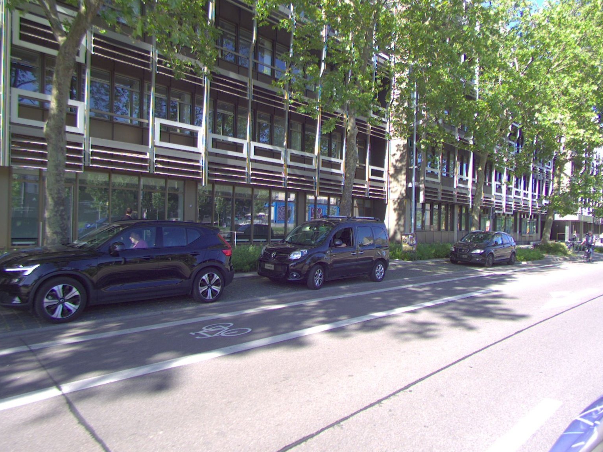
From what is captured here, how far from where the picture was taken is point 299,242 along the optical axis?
10302 mm

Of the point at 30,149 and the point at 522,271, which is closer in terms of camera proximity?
the point at 30,149

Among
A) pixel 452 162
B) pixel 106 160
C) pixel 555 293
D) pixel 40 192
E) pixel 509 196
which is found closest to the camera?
pixel 555 293

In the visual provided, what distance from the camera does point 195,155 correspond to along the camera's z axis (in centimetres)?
1703

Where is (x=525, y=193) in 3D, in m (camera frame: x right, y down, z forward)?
(22.15, -3.13, 40.41)

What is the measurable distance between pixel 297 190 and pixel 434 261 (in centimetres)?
880

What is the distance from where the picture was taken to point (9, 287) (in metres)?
5.56

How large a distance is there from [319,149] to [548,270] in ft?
51.4

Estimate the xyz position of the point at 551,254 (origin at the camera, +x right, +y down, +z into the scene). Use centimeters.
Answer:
(1590, 177, 2609)

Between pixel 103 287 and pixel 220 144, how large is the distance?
1373 cm

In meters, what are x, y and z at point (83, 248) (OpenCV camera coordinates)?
(-3.73, 0.36, 6.46)

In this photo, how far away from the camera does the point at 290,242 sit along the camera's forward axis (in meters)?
10.5

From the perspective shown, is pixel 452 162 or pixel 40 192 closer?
pixel 40 192

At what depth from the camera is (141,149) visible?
50.2ft

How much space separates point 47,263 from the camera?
19.1 ft

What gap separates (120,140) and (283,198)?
1217 cm

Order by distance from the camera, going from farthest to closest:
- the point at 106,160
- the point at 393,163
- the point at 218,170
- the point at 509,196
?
the point at 509,196
the point at 393,163
the point at 218,170
the point at 106,160

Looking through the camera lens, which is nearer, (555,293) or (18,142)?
(555,293)

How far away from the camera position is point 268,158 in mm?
20043

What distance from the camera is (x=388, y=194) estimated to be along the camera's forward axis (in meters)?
27.7

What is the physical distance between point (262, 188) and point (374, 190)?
28.0 feet

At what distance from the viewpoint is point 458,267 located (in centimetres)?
1650

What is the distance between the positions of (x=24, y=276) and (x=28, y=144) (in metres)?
10.3
